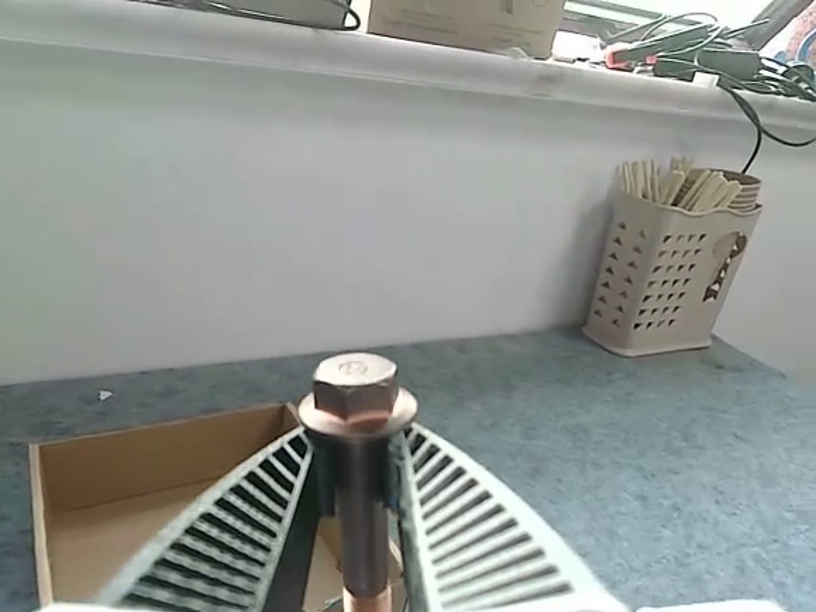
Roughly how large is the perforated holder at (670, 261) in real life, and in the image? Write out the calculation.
True span ≈ 15.9 cm
Opposite edges: (651, 353), (686, 211)
Span in the image = √((686 − 651)² + (353 − 211)²) = 146 px
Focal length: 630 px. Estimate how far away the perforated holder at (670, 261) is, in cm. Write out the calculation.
Depth = focal length × true span / span in the image = 630 × 15.9 / 146 = 68.6 cm
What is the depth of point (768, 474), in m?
0.510
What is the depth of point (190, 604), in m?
0.088
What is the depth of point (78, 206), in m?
0.449
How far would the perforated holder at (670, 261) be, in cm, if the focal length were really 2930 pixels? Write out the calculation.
Depth = focal length × true span / span in the image = 2930 × 15.9 / 146 = 319.1 cm
